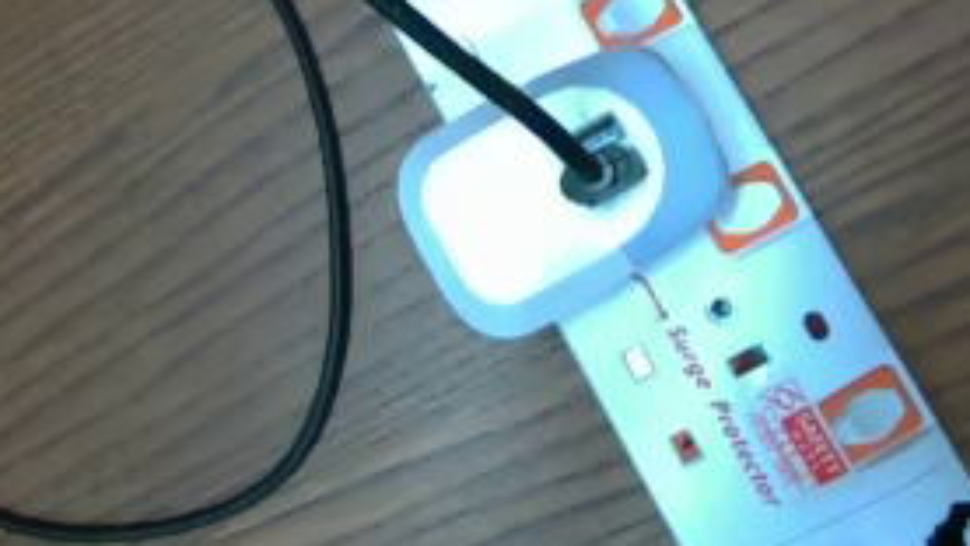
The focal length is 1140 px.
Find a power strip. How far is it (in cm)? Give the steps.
Pixel: (789, 453)
Edge pixels: (562, 331), (801, 198)
Apparent span = sqrt((801 - 562)^2 + (331 - 198)^2) = 274 px
Actual span: about 6.4 cm
Depth = focal length * actual span / apparent span = 1140 * 6.4 / 274 = 26.6 cm
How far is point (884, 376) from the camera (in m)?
0.26
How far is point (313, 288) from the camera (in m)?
0.32
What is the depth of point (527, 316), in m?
0.25
